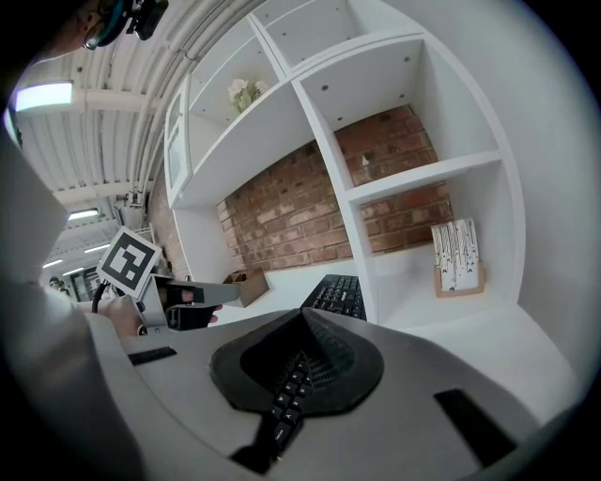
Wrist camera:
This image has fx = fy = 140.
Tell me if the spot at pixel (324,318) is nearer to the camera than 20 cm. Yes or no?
yes
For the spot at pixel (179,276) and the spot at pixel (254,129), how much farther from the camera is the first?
about 134.2 cm
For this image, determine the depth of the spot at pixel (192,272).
about 56.3 cm
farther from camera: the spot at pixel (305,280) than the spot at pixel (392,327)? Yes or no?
yes
